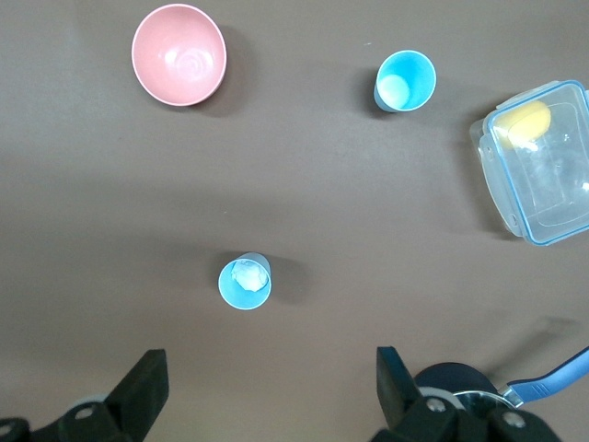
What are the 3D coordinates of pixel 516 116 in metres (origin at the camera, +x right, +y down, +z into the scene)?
(0.296, -0.142, 0.474)

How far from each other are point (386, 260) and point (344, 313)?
0.114 m

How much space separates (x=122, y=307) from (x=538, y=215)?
67.7 centimetres

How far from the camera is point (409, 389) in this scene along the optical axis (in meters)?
0.115

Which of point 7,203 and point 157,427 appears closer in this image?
point 7,203

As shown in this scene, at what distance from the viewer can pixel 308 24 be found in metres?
0.528

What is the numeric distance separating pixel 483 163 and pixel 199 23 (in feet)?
1.501

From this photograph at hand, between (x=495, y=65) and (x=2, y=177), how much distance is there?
0.804 metres

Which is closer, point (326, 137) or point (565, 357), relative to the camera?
point (326, 137)

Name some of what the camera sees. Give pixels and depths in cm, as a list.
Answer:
- black pot (453, 378): 55.9 cm

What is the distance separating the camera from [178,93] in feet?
1.749

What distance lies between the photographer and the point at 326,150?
55.6 centimetres

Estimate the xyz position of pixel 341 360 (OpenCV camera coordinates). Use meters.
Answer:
(0.078, 0.237, 0.610)

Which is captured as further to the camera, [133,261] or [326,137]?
[133,261]

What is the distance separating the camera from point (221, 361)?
622 mm

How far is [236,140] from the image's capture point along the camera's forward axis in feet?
1.838

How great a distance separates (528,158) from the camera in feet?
1.599

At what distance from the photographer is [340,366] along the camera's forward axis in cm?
61.1
